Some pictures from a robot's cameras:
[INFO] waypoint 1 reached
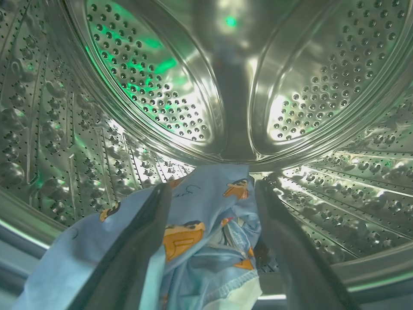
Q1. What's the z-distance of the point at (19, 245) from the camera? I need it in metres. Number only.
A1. 0.150

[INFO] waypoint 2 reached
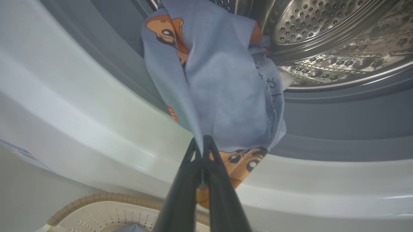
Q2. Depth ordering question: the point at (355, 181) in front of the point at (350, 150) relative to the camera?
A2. No

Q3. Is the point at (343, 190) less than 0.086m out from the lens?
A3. No

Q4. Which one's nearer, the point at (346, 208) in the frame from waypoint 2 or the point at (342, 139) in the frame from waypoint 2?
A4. point at (342, 139) in the frame from waypoint 2

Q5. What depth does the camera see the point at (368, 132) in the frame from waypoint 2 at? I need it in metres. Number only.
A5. 0.099

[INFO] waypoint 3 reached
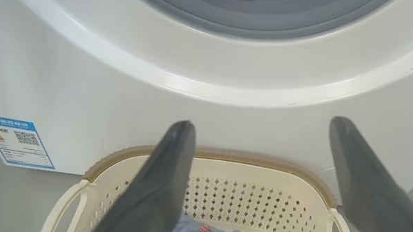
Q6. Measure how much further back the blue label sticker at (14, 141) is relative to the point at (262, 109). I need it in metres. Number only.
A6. 0.113

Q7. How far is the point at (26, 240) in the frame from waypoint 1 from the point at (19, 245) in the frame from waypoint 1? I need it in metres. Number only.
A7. 0.005

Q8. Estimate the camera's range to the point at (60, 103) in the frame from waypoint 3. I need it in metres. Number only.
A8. 0.418

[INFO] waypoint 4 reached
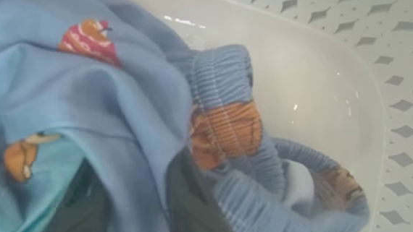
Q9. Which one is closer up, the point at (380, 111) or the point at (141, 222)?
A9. point at (141, 222)

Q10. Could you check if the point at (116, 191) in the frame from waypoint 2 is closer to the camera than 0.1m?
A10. No

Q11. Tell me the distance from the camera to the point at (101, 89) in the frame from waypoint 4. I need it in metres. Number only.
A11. 0.082

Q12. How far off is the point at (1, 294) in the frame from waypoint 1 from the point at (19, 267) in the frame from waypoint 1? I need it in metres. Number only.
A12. 0.017

